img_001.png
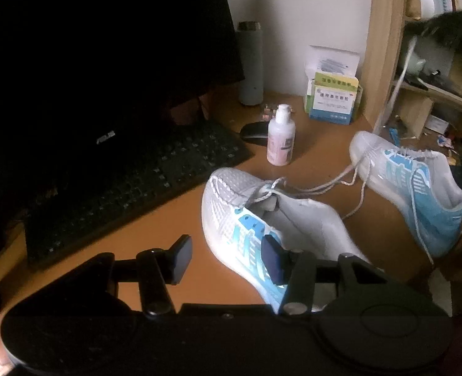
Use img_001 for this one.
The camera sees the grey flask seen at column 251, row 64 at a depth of 19 in.
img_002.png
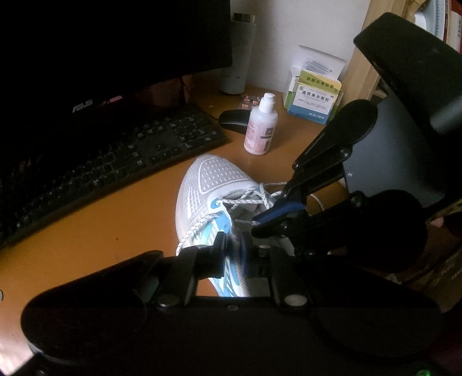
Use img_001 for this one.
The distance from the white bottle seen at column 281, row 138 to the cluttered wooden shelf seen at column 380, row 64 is 13 in.
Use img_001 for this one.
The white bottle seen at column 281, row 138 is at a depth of 14 in.
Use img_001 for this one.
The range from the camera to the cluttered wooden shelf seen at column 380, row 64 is 15 in.
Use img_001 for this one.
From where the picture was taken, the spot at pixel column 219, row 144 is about 16 in away.
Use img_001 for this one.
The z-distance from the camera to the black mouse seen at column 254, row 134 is 17 in.
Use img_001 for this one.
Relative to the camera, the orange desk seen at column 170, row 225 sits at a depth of 13 in.
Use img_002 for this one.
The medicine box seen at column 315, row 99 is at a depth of 17 in.
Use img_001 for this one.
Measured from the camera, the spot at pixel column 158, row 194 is 13 in away.
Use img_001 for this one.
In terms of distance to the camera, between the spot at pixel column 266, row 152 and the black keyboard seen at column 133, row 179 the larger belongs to the spot at pixel column 266, row 152.
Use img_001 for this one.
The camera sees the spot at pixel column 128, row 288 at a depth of 10 in.
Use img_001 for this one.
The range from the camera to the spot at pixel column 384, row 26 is 13 in.
